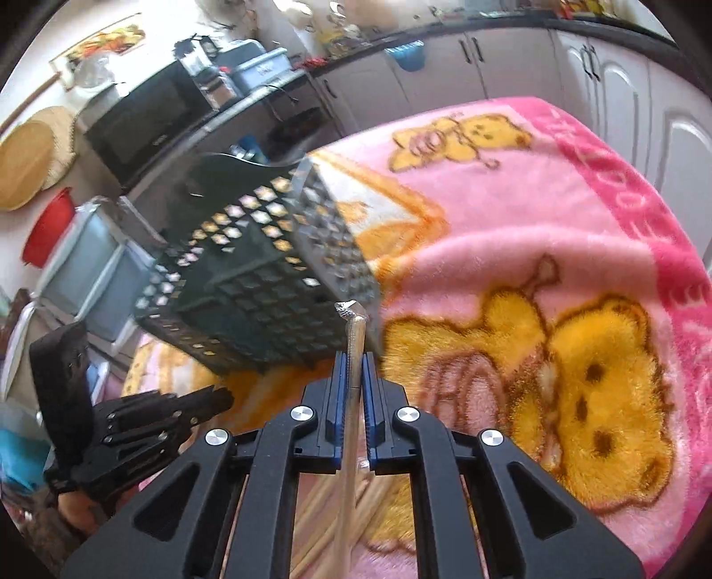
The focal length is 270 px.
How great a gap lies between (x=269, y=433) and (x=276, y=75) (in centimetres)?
151.4

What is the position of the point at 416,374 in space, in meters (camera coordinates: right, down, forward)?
(0.041, 0.052, 0.167)

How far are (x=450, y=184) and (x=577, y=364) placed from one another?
0.720 ft

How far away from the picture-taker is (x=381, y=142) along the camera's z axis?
0.412 m

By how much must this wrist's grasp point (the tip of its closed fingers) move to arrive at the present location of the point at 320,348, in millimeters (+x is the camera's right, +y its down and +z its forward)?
(-24, 1, 57)

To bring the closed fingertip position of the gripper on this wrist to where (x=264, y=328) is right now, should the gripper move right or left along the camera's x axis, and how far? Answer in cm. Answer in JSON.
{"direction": "left", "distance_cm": 5.8}

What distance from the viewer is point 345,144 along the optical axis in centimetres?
47.7

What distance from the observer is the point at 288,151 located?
3.842 ft

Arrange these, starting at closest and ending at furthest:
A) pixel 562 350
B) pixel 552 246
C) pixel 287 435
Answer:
pixel 287 435, pixel 562 350, pixel 552 246

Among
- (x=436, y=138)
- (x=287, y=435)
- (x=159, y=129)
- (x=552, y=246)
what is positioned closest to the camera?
(x=287, y=435)

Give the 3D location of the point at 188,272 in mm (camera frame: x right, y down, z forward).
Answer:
(-119, -15, 172)

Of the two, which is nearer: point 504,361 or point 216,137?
point 504,361

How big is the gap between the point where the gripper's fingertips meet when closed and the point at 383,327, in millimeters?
75

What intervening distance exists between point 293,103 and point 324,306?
1.675 meters

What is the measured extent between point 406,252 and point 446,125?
0.288 meters

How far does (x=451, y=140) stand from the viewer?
0.325 meters

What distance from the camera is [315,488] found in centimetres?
14.3

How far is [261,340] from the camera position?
180mm

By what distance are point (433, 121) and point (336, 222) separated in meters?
0.371

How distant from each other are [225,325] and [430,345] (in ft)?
0.458

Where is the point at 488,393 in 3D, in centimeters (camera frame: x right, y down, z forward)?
(7.9, 5.9, 13.8)

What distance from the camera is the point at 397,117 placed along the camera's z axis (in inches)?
48.62

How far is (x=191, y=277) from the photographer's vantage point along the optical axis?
0.173 metres

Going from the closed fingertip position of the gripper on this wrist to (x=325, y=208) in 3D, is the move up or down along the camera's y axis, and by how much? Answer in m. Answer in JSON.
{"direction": "up", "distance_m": 0.085}

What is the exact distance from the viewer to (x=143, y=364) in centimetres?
35.1

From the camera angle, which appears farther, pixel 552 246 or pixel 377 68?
pixel 377 68

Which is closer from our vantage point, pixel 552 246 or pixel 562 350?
pixel 562 350
